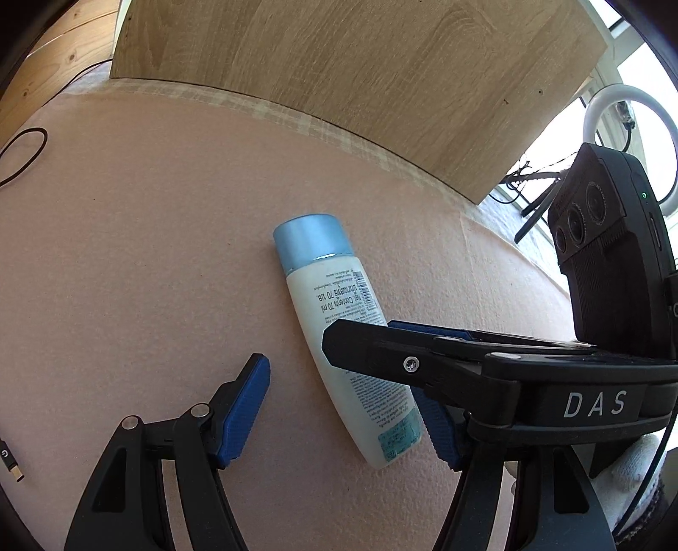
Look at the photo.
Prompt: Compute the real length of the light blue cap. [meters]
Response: Best guess, 0.039 meters.

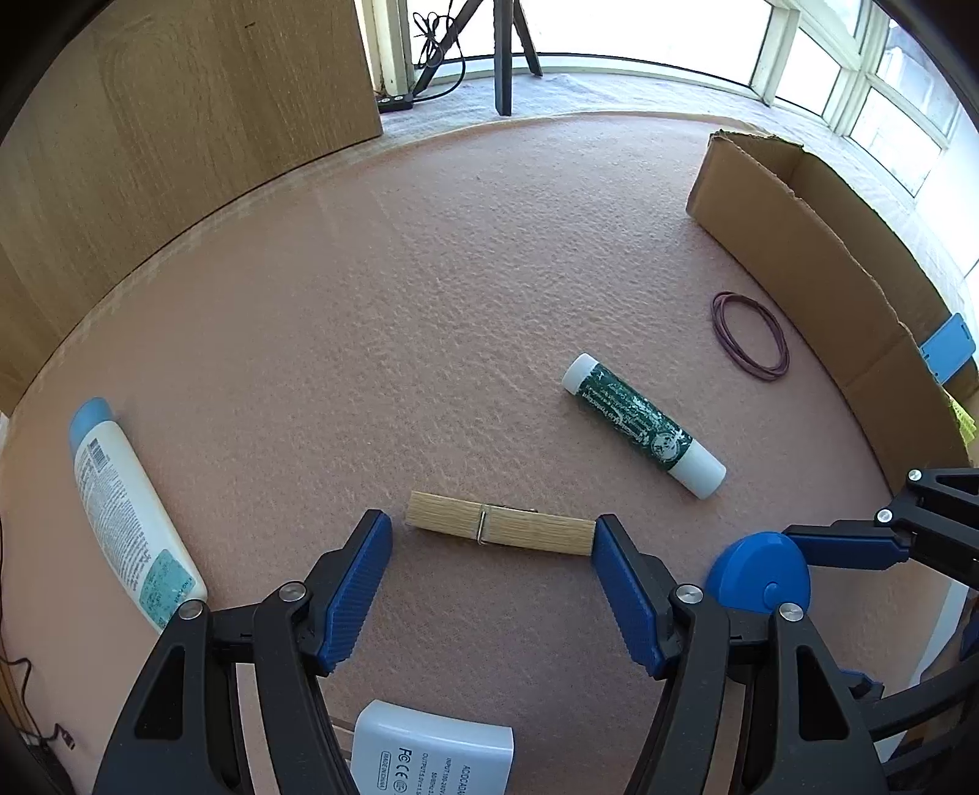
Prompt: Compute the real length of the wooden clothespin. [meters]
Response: Best guess, 0.060 meters.

